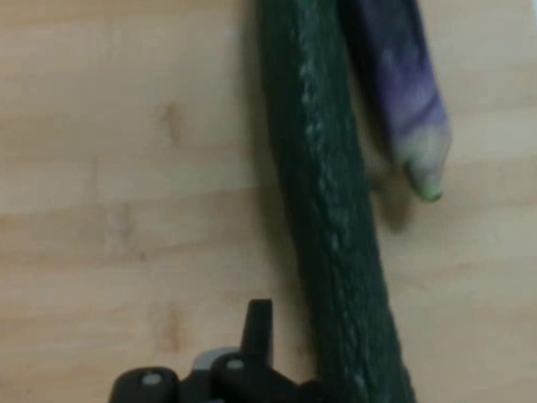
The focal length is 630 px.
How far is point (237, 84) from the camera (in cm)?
30.8
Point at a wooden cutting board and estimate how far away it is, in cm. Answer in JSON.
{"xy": [96, 164], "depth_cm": 29.5}
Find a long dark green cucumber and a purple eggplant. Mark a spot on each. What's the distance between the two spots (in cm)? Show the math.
Long dark green cucumber: pixel (325, 184), depth ~ 26.1 cm
Purple eggplant: pixel (388, 71), depth ~ 27.7 cm
Offset in the image plane ~ 5.7 cm
Depth offset = 27.7 - 26.1 = 1.6 cm
Distance = sqrt(offset in the image plane**2 + depth offset**2) = sqrt(5.7**2 + 1.6**2) = 5.9 cm
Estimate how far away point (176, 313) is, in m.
0.28
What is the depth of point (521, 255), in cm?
29.2
